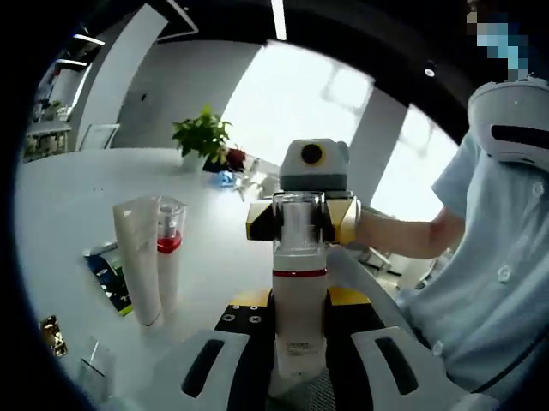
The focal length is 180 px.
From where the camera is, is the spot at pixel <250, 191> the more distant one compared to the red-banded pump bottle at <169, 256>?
yes

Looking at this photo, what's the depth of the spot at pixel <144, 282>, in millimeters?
That's 117 mm.

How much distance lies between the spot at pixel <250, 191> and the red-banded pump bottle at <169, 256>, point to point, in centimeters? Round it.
It's about 83 cm.

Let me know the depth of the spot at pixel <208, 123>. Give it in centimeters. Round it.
Estimated at 85 cm.

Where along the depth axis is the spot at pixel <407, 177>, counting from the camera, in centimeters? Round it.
Looks like 239 cm.

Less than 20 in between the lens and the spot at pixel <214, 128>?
no

